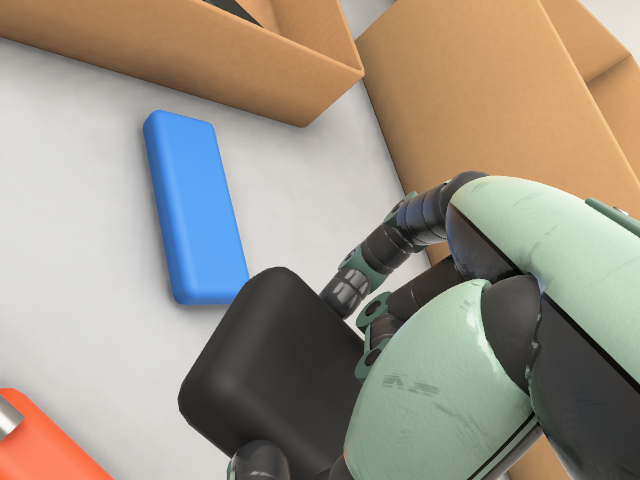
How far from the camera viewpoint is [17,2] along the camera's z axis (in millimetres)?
342

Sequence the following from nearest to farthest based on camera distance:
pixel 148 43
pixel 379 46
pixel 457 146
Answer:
pixel 148 43 → pixel 457 146 → pixel 379 46

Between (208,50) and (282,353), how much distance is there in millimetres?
345

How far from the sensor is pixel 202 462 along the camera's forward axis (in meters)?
0.327

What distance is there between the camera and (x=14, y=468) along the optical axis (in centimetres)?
23.9

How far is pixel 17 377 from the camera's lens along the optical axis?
0.922 feet

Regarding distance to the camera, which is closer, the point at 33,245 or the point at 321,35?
the point at 33,245

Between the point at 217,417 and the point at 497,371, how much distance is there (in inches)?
2.78

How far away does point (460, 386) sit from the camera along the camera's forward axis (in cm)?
7.5

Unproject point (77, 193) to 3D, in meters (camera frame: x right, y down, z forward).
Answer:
(-0.157, -0.030, 0.352)

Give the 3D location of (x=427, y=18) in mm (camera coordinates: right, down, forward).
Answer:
(125, -257, 628)

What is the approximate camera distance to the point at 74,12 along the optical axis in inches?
14.15

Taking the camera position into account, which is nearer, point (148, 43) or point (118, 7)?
point (118, 7)

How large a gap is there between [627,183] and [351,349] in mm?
413

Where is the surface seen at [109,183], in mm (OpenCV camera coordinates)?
(-144, -39, 372)

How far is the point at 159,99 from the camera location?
0.439m

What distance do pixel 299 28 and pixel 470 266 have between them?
53.1cm

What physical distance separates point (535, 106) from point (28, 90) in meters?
0.439

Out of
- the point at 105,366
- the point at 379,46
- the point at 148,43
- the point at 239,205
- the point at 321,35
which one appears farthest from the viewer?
the point at 379,46

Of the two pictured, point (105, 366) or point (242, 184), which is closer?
point (105, 366)

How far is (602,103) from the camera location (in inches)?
37.50

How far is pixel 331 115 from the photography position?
60.9cm

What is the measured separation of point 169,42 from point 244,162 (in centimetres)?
11.6
